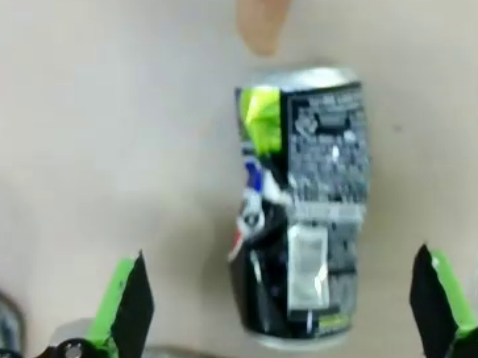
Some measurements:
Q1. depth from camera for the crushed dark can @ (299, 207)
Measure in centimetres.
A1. 18.5 centimetres.

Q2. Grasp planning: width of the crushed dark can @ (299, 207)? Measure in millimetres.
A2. 51 millimetres.

